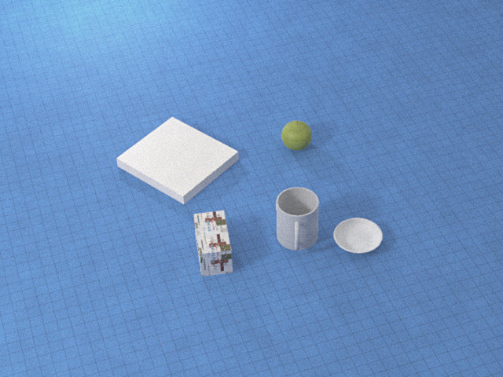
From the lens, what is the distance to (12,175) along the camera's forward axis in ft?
8.175

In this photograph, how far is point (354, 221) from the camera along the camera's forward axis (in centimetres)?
232.2

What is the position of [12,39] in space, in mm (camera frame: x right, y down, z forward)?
(-656, -408, 2898)

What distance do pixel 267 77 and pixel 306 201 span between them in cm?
54.8

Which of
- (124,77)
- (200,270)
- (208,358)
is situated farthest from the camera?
(124,77)

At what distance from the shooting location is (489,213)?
2355 millimetres

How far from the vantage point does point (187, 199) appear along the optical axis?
2405mm

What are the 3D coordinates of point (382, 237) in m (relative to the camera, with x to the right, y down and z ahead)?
(0.282, 0.106, 2.278)

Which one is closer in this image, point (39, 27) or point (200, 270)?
point (200, 270)

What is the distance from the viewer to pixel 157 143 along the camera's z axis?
2.521m

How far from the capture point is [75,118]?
264.1 cm

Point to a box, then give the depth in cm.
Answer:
(178, 159), 247.6 cm

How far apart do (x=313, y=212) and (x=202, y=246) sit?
0.244 meters

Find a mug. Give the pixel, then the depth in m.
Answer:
(297, 226), 2.216 m

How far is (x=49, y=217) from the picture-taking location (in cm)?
238.4

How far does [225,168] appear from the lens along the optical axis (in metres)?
2.478

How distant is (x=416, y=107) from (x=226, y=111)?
1.550 ft

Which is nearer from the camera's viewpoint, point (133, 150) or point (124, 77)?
point (133, 150)

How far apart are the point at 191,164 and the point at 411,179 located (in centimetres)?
51.1
